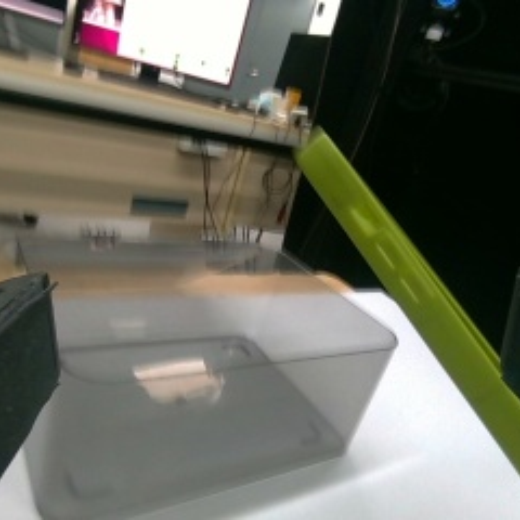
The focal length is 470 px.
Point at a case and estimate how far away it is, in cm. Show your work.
Position in the image: (408, 284)
Edge pixels: (417, 326), (454, 299)
Size in the image = sqrt((454 - 417)**2 + (326 - 299)**2) = 46 px
Physical size ~ 1.4 cm
Distance = focal length * physical size / size in the image = 470 * 1.4 / 46 = 14.3 cm
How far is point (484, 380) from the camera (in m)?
0.149
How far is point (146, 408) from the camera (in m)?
0.228
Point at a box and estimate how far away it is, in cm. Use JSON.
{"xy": [204, 380], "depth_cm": 23.8}
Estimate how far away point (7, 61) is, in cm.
127.1
